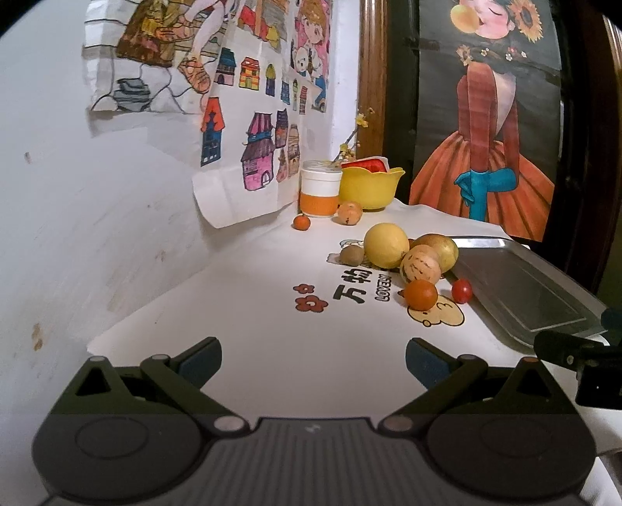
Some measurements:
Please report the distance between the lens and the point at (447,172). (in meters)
0.894 meters

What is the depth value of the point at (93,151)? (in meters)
0.152 meters

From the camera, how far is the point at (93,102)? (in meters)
0.134 meters

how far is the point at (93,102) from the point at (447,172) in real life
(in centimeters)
101.2 centimeters

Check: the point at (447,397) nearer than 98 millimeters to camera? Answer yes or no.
yes

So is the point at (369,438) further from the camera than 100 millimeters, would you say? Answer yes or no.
no

